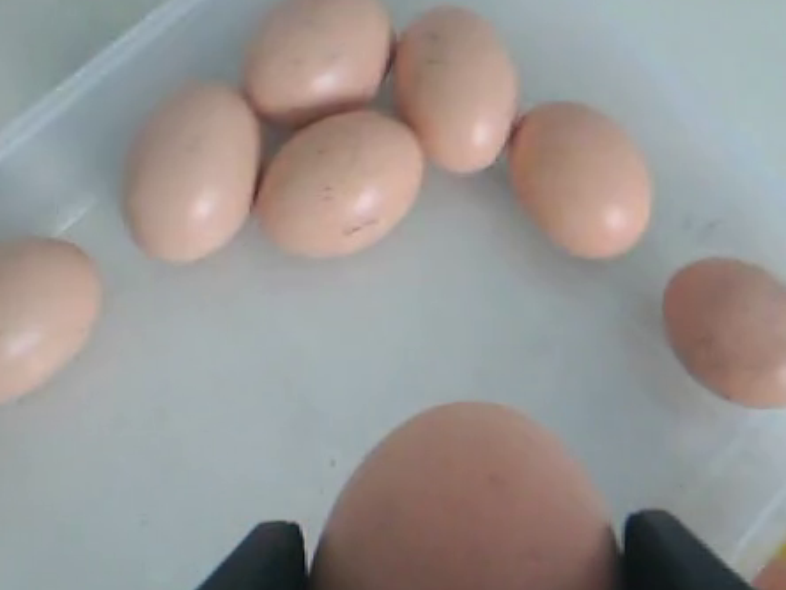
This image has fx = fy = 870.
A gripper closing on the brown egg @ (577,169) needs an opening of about 5.7 centimeters.
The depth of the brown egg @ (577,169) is 28.5 centimeters.
